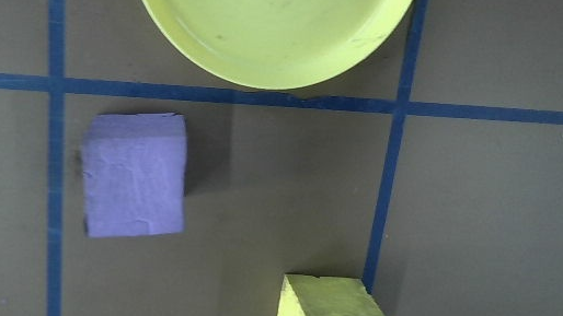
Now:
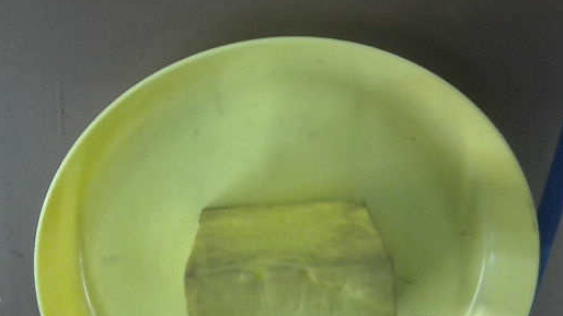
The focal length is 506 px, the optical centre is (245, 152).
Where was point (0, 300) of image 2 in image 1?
out of view
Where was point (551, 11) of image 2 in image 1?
out of view
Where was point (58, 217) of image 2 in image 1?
out of view
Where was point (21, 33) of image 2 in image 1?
out of view
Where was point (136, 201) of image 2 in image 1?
out of view
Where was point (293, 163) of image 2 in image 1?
out of view
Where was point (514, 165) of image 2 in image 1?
out of view
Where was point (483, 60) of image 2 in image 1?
out of view
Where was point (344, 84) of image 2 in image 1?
out of view
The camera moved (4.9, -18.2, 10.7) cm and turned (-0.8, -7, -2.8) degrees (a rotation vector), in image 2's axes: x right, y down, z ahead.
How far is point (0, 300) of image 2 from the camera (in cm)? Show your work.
In image 1: out of view, so can't triangulate
Depth by eye ≈ 21.1 cm
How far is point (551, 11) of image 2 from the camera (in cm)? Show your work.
In image 1: out of view, so can't triangulate
Depth by eye ≈ 17.7 cm
